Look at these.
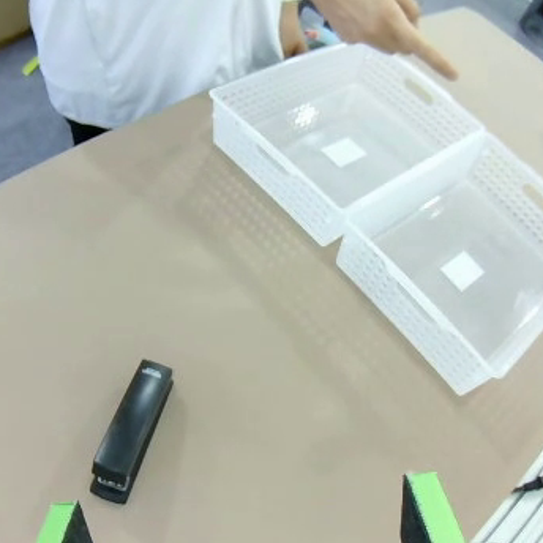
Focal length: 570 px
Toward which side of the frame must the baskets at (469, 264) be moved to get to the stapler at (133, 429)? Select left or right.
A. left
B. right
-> A. left
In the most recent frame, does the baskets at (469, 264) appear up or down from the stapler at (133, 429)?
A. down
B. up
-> B. up
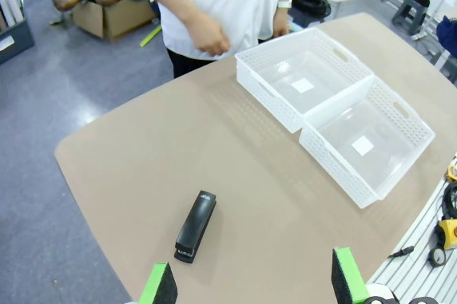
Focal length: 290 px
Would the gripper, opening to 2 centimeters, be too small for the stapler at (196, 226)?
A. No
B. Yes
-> B. Yes
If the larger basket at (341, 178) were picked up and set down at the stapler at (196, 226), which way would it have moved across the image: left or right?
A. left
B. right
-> A. left
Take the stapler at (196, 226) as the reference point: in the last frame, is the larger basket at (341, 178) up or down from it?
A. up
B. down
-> A. up
